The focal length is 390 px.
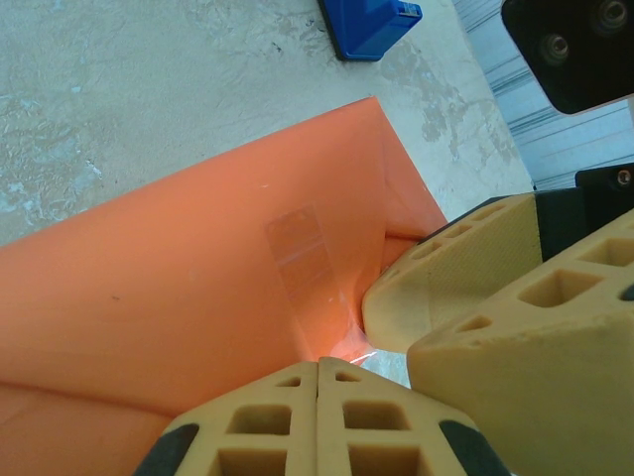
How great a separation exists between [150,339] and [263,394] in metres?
0.024

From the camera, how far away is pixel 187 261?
0.081 m

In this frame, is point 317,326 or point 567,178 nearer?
point 317,326

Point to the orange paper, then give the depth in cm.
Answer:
(180, 298), 7.9 cm

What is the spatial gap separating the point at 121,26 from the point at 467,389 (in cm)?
27.9

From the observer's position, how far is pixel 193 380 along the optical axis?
7.8 cm

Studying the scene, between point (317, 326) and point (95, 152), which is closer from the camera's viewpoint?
point (317, 326)

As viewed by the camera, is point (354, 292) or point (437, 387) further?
point (354, 292)

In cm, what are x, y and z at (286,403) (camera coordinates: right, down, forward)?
(-0.6, 3.0, 7.1)

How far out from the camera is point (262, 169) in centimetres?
10.0

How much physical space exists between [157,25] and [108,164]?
10.6 cm

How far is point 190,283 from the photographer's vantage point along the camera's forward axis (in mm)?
80

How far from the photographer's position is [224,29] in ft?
0.945

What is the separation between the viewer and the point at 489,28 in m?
0.608

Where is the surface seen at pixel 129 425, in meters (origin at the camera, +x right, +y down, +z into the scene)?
(-0.035, 0.035, 0.071)

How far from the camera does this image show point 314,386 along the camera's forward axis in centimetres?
7.7

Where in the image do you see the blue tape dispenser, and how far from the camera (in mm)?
(369, 20), 334 mm

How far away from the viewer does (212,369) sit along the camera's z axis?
8.1cm

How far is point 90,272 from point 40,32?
0.703ft
